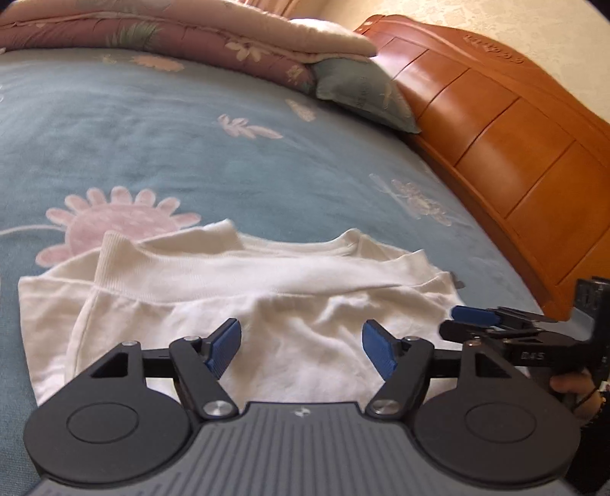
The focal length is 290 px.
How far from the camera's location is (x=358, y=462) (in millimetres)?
42

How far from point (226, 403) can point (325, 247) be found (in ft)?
0.786

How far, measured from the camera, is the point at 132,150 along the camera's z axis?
0.874 ft

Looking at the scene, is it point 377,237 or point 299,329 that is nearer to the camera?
point 299,329

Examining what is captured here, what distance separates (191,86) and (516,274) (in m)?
0.913

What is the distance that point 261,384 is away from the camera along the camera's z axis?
0.503ft

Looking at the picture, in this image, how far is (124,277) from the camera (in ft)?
0.494

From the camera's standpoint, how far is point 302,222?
0.312 meters

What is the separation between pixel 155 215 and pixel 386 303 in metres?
0.223

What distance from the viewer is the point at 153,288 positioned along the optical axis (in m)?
0.160

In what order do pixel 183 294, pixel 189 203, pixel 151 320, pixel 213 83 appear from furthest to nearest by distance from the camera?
pixel 213 83
pixel 189 203
pixel 183 294
pixel 151 320

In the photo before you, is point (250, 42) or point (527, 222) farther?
point (250, 42)

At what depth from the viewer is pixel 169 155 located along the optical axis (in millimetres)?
291

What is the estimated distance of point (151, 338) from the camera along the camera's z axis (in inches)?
5.47

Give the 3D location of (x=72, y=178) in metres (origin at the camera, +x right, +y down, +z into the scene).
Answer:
(-0.218, -0.075, 0.197)

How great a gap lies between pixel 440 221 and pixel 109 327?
1.977 ft

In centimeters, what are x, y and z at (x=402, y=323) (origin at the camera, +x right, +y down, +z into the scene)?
(9.5, 6.2, 25.2)

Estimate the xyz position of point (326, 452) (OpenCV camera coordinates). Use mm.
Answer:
(5, 37, 45)

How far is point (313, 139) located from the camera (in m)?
0.525

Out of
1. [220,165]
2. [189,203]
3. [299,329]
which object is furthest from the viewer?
[220,165]

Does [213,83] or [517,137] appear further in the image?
[517,137]

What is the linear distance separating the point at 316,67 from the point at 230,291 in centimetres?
93.5

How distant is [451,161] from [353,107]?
1.255ft
